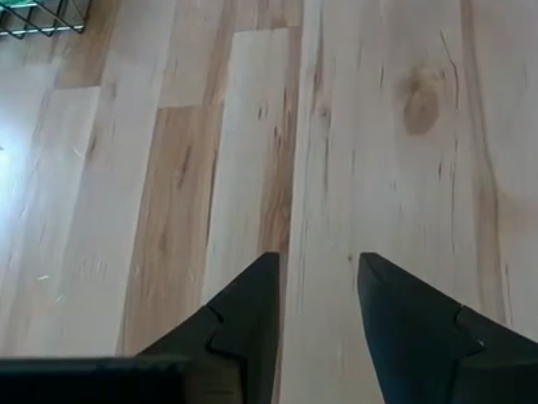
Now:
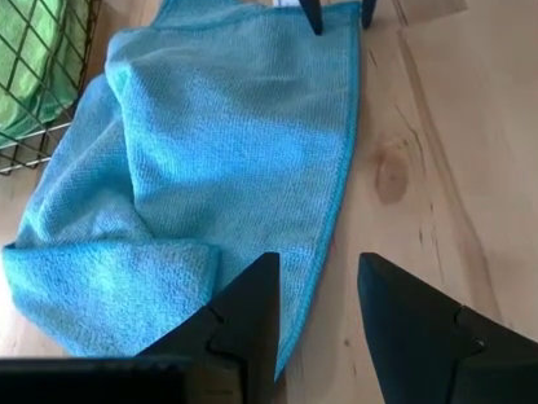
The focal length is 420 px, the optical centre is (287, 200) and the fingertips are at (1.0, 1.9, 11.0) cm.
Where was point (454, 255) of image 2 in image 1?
[468, 193]
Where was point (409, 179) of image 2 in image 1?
[439, 112]
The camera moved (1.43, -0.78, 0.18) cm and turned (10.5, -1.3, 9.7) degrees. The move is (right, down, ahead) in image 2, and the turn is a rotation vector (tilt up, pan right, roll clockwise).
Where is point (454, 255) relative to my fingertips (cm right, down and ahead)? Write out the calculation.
Match in image 1: (468, 193)
Lens distortion: small
Without the rotation = (468, 193) rotated by (-10.5, 1.3, -9.7) degrees = (483, 239)
Parallax in x = 483 - 454 = 29 px
Pixels from centre = 483 - 287 = 196 px
Depth = (focal length * move right - pixels from centre * move ahead) / parallax = (420 * 1.43 - 196 * 0.18) / 29 = (600.6 - 35.28) / 29 = 565.32 / 29 = 19.5 cm
Right of the camera = (x - centre x) * depth / focal length = (454 - 287) * 19.5 / 420 = 7.8 cm
Down from the camera = (y - centre y) * depth / focal length = (255 - 200) * 19.5 / 420 = 2.6 cm
From the fingertips = (right, down, depth) - fingertips = (7.8, 2.6, 19.5) - (1.0, 1.9, 11.0) = (6.8, 0.7, 8.5) cm
Would closing now pinch that exact spot? no
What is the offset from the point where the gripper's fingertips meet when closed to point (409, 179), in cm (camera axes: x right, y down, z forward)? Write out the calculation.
Match in image 1: (439, 112)
Lens distortion: small
Without the rotation = (439, 112) rotated by (-10.5, 1.3, -9.7) degrees = (435, 165)
Parallax in x = 435 - 409 = 26 px
Pixels from centre = 435 - 287 = 148 px
Depth = (focal length * move right - pixels from centre * move ahead) / parallax = (420 * 1.43 - 148 * 0.18) / 26 = (600.6 - 26.64) / 26 = 573.96 / 26 = 22.1 cm
Right of the camera = (x - centre x) * depth / focal length = (409 - 287) * 22.1 / 420 = 6.4 cm
Down from the camera = (y - centre y) * depth / focal length = (179 - 200) * 22.1 / 420 = -1.1 cm
From the fingertips = (right, down, depth) - fingertips = (6.4, -1.1, 22.1) - (1.0, 1.9, 11.0) = (5.4, -3.0, 11.1) cm
Would closing now pinch that exact spot? no
